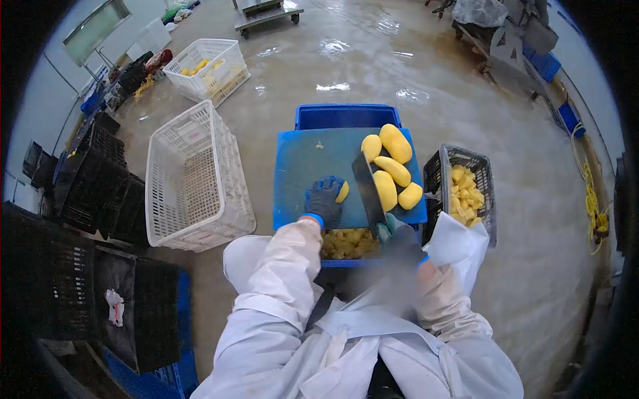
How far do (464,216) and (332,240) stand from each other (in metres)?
0.586

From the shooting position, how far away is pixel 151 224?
23.72 inches

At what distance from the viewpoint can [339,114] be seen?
67.6 centimetres

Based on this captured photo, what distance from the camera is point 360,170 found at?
0.498 metres

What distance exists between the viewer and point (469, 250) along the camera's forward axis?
0.367 meters

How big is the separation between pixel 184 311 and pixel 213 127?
0.841m

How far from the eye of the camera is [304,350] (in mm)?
211

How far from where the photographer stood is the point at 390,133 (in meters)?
0.587

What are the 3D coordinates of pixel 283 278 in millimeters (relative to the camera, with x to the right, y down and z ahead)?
(-57, 117, 304)

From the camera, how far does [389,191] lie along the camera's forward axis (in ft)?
1.774

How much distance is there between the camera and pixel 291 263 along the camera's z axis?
0.332 meters

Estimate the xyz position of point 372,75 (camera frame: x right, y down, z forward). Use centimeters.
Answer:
(32.8, -80.1, 106.8)

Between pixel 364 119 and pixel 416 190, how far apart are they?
0.318 metres

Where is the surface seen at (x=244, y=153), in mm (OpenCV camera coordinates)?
(-404, -274, 1026)

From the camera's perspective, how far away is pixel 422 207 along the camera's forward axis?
54.6cm

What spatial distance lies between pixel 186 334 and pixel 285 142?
1022 mm

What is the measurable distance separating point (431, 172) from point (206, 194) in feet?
3.594

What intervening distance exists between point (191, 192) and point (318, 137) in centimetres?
75.5
